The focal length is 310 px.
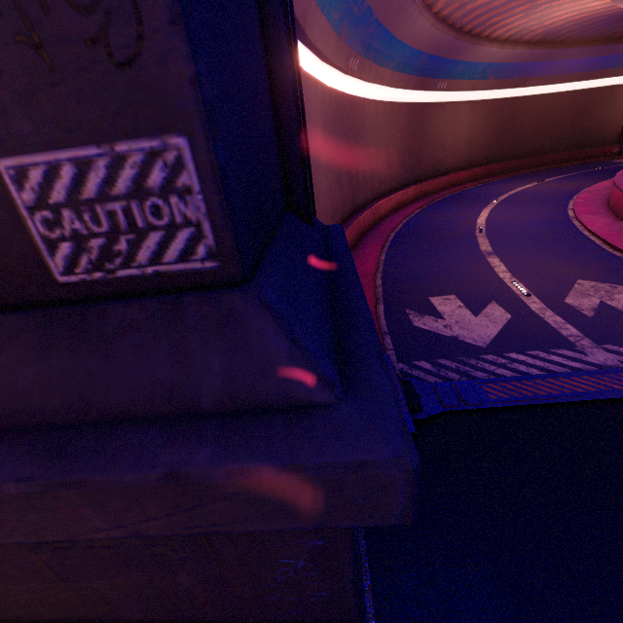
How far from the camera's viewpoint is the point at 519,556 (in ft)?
14.1

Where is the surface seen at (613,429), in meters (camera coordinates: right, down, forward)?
(5.64, 2.21, 5.81)

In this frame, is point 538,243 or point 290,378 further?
point 538,243

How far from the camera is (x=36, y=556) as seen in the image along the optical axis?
85.3 inches

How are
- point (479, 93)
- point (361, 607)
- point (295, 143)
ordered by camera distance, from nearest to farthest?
point (361, 607)
point (295, 143)
point (479, 93)

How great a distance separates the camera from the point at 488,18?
71.3ft

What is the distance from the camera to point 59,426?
5.11 ft

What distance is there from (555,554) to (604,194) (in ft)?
88.6

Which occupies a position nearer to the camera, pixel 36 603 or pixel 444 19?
pixel 36 603

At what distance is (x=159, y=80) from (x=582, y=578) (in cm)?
659

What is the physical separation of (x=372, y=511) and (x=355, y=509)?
0.08 meters

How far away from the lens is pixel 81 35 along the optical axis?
47.3 inches

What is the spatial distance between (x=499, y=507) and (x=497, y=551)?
2.19ft

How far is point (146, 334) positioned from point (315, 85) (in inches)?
540

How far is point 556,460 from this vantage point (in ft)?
17.7

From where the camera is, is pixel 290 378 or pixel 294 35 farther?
pixel 294 35

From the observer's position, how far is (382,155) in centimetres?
2308

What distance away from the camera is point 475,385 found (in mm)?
7113

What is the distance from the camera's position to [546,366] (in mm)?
7512

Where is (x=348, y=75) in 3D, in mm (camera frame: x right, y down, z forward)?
(2013, -12682, 16734)

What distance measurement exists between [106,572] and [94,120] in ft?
9.58

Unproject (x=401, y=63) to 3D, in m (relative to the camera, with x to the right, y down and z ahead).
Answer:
(6.12, -16.85, 21.19)

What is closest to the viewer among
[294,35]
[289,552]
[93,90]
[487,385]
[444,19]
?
[93,90]
